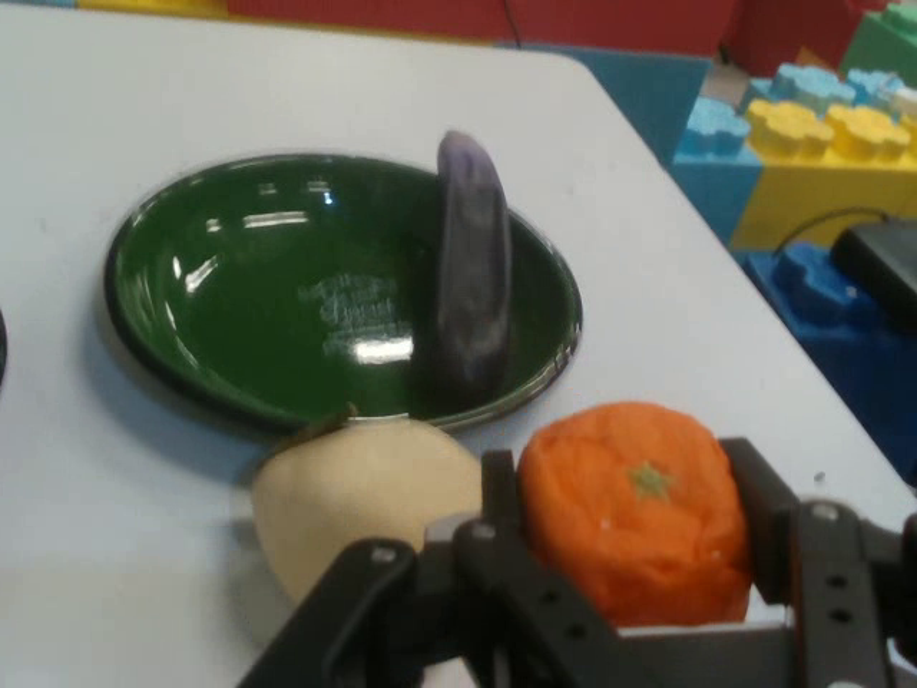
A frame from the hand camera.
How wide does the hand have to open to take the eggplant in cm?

Around 3.5 centimeters across.

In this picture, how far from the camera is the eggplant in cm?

It's roughly 42.0 centimeters from the lens.

